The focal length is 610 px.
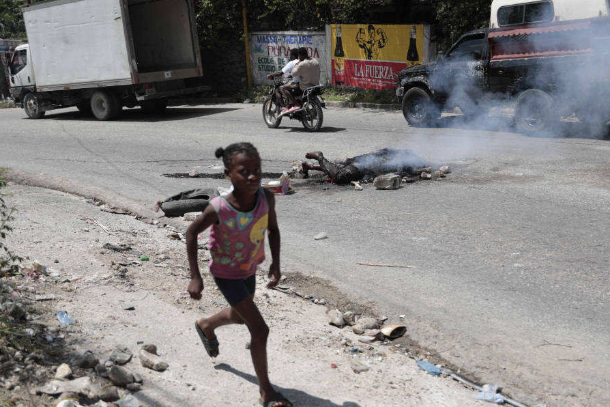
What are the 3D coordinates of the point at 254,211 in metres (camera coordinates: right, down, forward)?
(-0.26, 0.04, 3.17)

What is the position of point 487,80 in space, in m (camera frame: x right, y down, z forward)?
(3.51, -2.36, 11.71)

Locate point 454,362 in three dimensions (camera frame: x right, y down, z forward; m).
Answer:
(0.95, 1.00, 3.84)

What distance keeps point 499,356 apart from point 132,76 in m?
14.7

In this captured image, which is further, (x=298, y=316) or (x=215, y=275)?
(x=298, y=316)

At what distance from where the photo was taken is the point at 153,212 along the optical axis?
7443 mm

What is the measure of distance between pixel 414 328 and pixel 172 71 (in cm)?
1496

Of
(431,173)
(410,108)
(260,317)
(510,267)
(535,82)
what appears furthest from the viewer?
(410,108)

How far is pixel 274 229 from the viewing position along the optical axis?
3.37 m

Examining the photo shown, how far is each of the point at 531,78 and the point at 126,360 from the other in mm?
9596

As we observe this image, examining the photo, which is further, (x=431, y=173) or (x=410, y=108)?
(x=410, y=108)

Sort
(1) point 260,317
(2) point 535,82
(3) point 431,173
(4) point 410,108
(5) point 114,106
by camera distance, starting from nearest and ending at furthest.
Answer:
(1) point 260,317, (3) point 431,173, (2) point 535,82, (4) point 410,108, (5) point 114,106

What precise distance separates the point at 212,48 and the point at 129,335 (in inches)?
804

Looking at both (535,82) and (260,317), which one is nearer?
(260,317)

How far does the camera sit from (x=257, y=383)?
11.5 ft

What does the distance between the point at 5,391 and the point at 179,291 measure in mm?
1799

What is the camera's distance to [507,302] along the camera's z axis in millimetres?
4524

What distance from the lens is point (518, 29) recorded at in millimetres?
11228

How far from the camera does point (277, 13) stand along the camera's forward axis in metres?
22.8

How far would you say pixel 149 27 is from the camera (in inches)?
747

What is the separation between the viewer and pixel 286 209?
7386 mm

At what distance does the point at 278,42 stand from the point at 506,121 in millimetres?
11089

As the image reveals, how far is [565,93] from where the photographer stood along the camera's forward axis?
10690 millimetres
